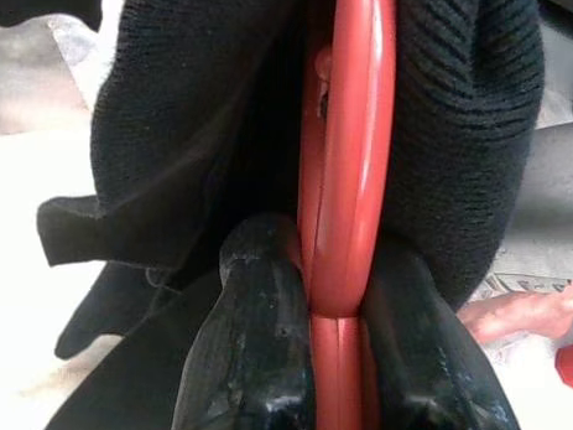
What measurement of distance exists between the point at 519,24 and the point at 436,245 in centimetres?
3.6

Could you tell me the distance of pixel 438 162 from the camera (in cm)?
7.8

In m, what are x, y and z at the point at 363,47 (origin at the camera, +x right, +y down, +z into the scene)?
(0.010, -0.021, 0.063)

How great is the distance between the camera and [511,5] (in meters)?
0.064

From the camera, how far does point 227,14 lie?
0.230 feet

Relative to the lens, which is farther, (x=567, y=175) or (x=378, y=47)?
(x=567, y=175)

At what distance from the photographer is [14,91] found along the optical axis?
0.850 metres

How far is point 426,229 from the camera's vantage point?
0.269ft

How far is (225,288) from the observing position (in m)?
0.072

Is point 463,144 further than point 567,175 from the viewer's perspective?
No

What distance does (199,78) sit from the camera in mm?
80

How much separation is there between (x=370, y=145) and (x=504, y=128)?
0.073 feet

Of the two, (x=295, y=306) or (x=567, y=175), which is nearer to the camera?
(x=295, y=306)

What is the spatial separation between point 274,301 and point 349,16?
0.038 m

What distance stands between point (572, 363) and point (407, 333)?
1.159 metres

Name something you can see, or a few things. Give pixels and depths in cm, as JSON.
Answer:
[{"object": "black knit garment", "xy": [193, 78], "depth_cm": 7.9}]

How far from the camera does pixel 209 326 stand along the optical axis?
0.215ft

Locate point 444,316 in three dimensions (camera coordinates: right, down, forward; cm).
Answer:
(2.1, 1.3, 6.8)
